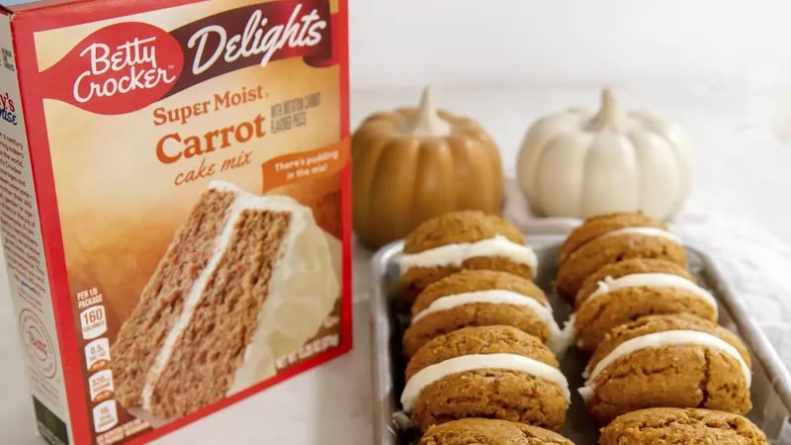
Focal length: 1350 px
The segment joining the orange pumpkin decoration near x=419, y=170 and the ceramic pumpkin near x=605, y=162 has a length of 107 mm.
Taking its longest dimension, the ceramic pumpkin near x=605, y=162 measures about 101 mm.
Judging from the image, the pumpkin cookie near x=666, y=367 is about 70 mm long.
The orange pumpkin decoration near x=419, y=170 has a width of 84 mm.
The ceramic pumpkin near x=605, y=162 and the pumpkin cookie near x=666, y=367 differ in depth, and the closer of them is the pumpkin cookie.
